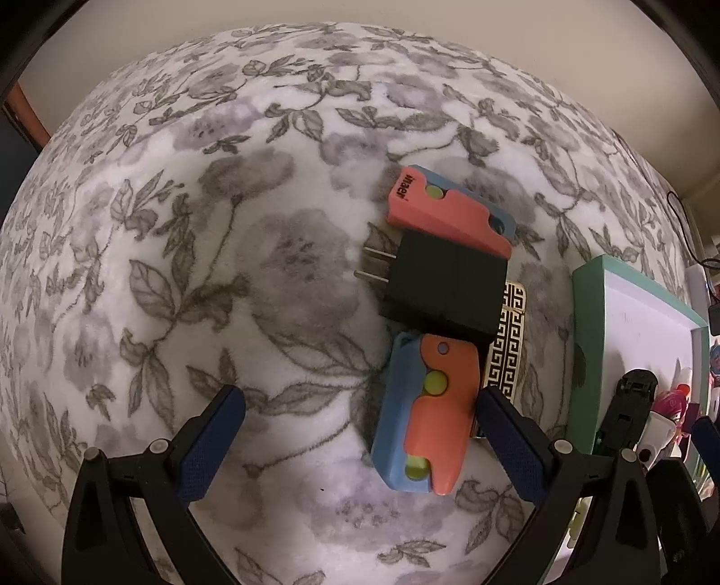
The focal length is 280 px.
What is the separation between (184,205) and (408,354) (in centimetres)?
16.4

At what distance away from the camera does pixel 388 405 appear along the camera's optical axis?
0.111m

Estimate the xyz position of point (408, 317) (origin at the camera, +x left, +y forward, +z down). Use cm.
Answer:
(-2.1, 12.0, 0.4)

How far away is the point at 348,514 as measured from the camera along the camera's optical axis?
0.111 m

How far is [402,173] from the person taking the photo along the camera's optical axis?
0.132 meters

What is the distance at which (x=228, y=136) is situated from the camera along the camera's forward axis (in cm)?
16.1

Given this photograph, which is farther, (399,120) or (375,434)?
(399,120)

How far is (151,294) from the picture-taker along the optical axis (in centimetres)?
13.1

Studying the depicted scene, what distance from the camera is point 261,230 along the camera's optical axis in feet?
0.470

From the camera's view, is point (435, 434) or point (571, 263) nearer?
point (435, 434)

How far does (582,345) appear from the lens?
0.125 m

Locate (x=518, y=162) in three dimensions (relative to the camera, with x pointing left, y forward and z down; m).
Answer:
(-0.122, 0.164, -0.113)

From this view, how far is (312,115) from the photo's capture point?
16.5 centimetres

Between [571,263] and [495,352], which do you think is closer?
[495,352]

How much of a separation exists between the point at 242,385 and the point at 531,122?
321 millimetres

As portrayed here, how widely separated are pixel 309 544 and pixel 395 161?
23.0 cm

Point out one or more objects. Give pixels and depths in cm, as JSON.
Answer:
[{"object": "black plug adapter", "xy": [445, 288], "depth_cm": 11.1}, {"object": "gold patterned box", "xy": [508, 342], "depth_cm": 12.0}]

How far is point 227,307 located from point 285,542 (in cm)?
13.1
